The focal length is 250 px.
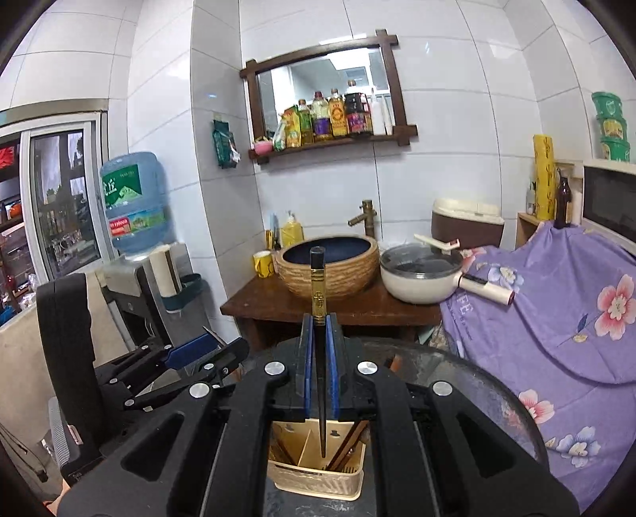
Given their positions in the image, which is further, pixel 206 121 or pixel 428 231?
pixel 428 231

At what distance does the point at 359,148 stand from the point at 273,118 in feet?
1.48

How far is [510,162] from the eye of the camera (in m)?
0.79

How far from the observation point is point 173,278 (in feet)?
2.44

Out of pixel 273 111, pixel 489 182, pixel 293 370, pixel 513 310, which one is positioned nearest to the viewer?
pixel 293 370

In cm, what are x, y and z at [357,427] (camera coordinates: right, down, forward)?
(4.3, 18.4, 21.3)

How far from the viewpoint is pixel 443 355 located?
1.611 ft

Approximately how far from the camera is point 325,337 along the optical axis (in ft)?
0.39

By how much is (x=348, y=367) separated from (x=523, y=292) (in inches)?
28.59

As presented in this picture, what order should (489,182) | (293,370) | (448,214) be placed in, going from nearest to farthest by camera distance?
(293,370) → (448,214) → (489,182)

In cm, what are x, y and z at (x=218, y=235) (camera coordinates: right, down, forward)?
(-39.2, -8.3, 91.2)

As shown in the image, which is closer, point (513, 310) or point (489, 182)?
point (513, 310)

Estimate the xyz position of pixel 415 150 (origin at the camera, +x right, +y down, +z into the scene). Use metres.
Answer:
(0.423, -0.459, 0.924)

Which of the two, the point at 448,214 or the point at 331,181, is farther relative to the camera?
the point at 331,181

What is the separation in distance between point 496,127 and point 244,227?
1259 millimetres

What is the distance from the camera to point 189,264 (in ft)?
3.09

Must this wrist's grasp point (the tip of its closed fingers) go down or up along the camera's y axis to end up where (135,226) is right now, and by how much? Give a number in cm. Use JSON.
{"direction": "up", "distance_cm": 14.6}

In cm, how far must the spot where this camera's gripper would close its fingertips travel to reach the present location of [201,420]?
8.5

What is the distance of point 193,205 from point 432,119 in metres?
1.05

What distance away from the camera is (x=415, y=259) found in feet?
2.43

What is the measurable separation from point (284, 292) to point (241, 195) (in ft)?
1.61

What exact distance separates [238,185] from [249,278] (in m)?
0.43

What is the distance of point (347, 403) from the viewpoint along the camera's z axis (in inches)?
2.61

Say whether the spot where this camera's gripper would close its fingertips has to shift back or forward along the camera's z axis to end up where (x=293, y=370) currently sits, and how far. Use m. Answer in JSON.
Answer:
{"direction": "back", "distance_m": 0.049}

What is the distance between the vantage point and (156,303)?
750mm

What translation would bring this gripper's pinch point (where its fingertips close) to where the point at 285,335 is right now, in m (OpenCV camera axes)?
(-0.156, 0.338, 0.986)

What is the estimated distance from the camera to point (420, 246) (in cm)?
82.3
